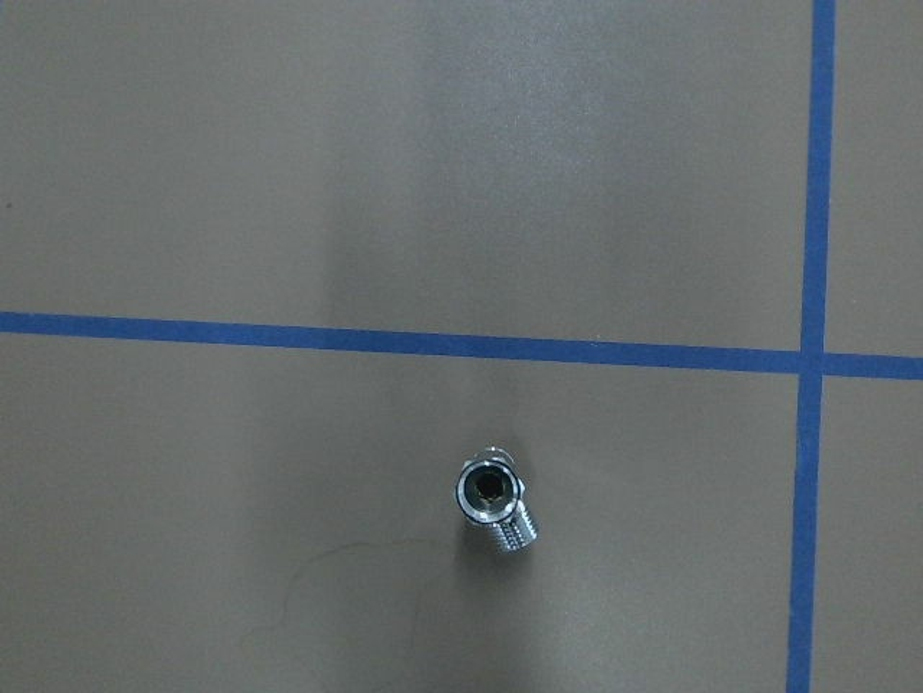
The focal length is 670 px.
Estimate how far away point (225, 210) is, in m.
0.32
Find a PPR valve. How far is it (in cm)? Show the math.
Position in the image: (488, 490)
Opposite edges: (465, 517), (525, 487)
Apparent size = sqrt((525 - 465)^2 + (517 - 487)^2) = 67 px
Real size ≈ 2.5 cm
Distance = focal length * real size / apparent size = 670 * 2.5 / 67 = 25.0 cm
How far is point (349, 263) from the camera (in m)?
0.31
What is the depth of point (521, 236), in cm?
30.7
